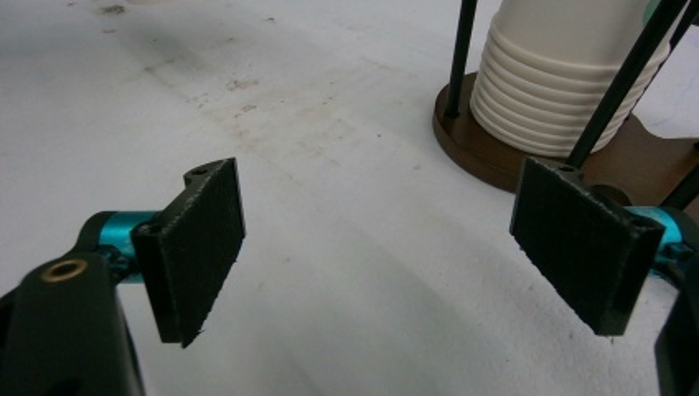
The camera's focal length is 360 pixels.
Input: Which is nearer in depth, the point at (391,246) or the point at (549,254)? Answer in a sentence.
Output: Of the point at (391,246) and the point at (549,254), the one in front from the camera's view is the point at (549,254).
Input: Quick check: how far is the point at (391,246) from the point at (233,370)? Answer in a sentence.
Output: From the point at (391,246) to the point at (233,370) it is 7.3cm.
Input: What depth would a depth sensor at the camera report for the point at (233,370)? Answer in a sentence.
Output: From where the picture was taken, the point at (233,370) is about 11.5cm away.
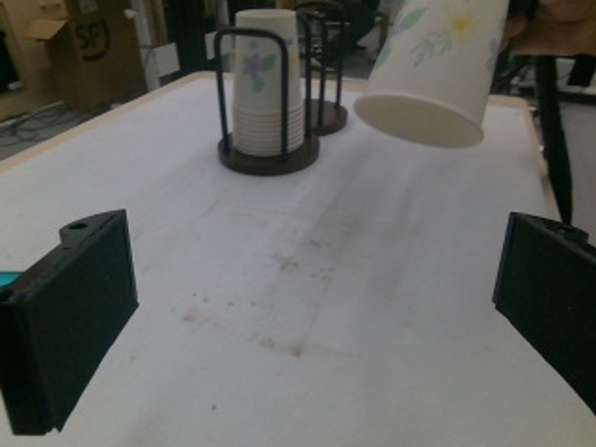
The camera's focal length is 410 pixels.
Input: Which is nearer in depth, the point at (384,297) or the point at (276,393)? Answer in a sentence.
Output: Of the point at (384,297) and the point at (276,393), the one in front from the camera's view is the point at (276,393).
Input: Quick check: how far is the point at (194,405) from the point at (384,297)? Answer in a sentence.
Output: From the point at (194,405) to the point at (384,297) it is 12.9cm.
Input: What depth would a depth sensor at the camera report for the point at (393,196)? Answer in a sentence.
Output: From where the picture was taken, the point at (393,196) is about 36.2cm away.
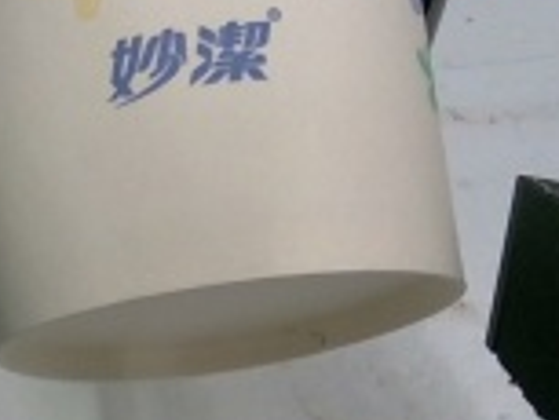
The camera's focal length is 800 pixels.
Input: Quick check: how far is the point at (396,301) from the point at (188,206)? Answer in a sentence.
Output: From the point at (396,301) to the point at (188,206) it is 2.9cm.
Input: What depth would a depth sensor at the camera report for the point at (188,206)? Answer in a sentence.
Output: From where the picture was taken, the point at (188,206) is about 7.3cm away.
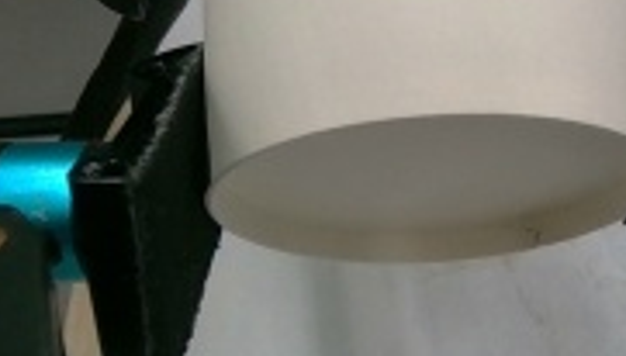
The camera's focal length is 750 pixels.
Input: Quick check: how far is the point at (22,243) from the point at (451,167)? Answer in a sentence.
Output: From the point at (22,243) to the point at (451,167) it is 4.3cm.
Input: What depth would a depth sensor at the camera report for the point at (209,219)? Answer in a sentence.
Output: From where the picture was taken, the point at (209,219) is about 9.6cm away.
